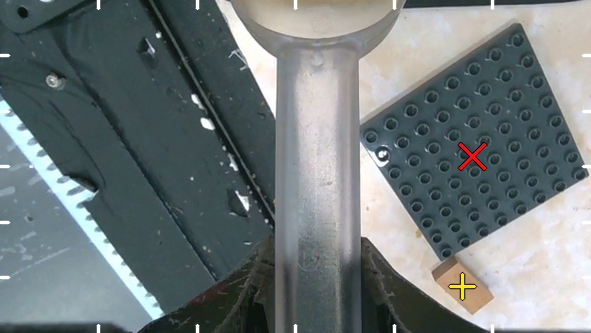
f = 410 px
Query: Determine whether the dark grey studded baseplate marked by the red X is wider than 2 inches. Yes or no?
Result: yes
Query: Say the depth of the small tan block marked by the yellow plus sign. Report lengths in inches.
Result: 13.1 inches
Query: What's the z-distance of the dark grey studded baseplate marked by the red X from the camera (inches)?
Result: 11.5 inches
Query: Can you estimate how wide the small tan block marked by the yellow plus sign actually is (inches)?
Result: 1.1 inches
